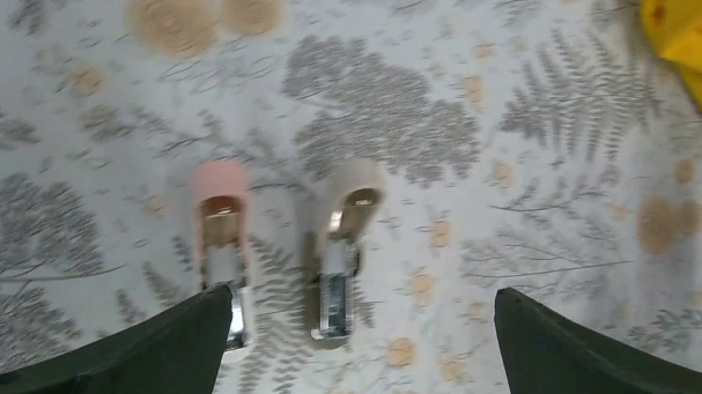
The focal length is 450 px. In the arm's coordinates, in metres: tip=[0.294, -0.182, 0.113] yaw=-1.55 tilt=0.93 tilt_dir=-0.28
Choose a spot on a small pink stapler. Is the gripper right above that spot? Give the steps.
Small pink stapler: at (219, 180)
Going straight down, the gripper lands at: (291, 271)
Offset right in the image ≈ -0.042 m
Offset up in the image ≈ 0.041 m
Image right, in the arm's axes = (cos(yaw), sin(yaw)) = (cos(-1.55), sin(-1.55)) = (0.021, -1.000)
Image up, in the arm's axes = (-sin(yaw), cos(yaw)) = (1.000, 0.021)
Move = offset right · image right + offset up · image up = -0.042 · (0.021, -1.000) + 0.041 · (1.000, 0.021) = (0.040, 0.043) m
Goal = tip + move = (0.294, -0.182) + (0.040, 0.043) = (0.334, -0.139) m
Distance to move = √(0.040² + 0.043²) = 0.059 m
Lined up (within 0.02 m)? 0.059 ≥ 0.02, so no
